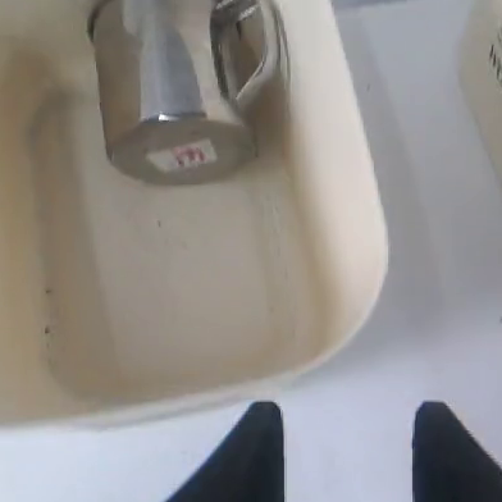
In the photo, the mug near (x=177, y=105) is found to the left of the gripper.
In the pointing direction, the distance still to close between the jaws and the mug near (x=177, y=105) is 23 cm.
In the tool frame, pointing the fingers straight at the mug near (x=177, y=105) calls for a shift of 8 cm left and 4 cm up.
